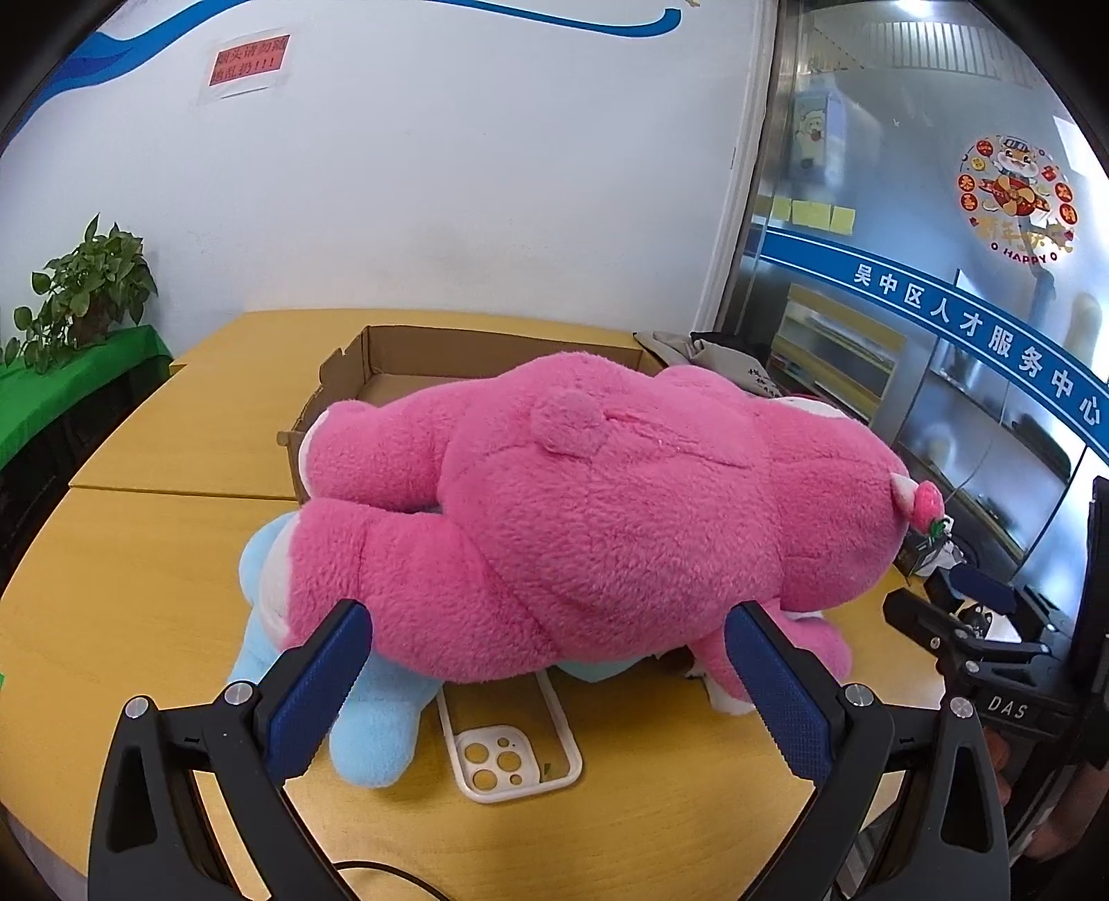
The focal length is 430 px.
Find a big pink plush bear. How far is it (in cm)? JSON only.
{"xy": [589, 513], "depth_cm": 14.7}
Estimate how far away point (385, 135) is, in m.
0.726
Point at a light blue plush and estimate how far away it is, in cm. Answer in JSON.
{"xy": [367, 714], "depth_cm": 17.0}
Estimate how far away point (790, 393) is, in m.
1.009
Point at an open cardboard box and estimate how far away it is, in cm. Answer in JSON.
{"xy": [388, 361], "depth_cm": 58.8}
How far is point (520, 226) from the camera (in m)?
0.948
